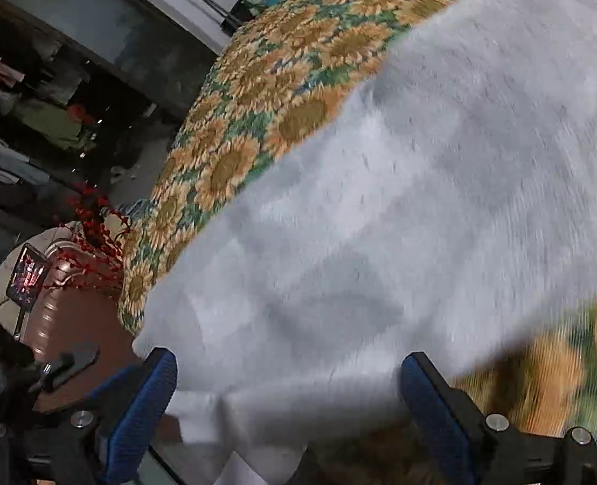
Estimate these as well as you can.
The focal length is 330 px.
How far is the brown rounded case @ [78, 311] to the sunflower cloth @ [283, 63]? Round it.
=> 2 feet
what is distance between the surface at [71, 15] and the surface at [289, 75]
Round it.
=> 7 feet
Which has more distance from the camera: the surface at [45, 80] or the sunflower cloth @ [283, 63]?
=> the surface at [45, 80]
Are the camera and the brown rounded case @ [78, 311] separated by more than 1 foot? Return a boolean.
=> true
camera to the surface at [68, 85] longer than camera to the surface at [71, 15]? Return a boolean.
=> true
